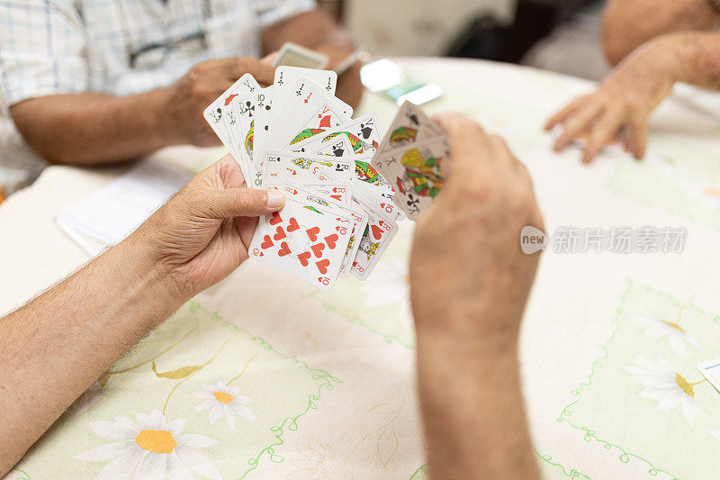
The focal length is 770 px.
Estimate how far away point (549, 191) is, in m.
0.873
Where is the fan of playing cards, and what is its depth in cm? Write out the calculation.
Position in the image: (327, 171)
Endpoints: (228, 90), (397, 229)
Apparent size = √((397 - 228)² + (229 - 90)²) = 219 px
Real size ≈ 18.3 cm
Depth = focal length × real size / apparent size = 770 × 18.3 / 219 = 64.3 cm
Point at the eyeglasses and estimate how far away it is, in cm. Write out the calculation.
Position in the image: (166, 49)
Endpoints: (128, 62), (205, 39)
Apparent size = √((205 - 128)² + (62 - 39)²) = 80 px
Real size ≈ 10.1 cm
Depth = focal length × real size / apparent size = 770 × 10.1 / 80 = 97.2 cm
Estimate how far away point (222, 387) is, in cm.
63.8
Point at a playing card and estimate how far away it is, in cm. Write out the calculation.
Position in the image: (302, 240)
Endpoints: (259, 220), (342, 258)
Apparent size = √((342 - 259)² + (258 - 220)²) = 91 px
Real size ≈ 7.7 cm
Depth = focal length × real size / apparent size = 770 × 7.7 / 91 = 65.2 cm
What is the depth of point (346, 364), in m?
0.666
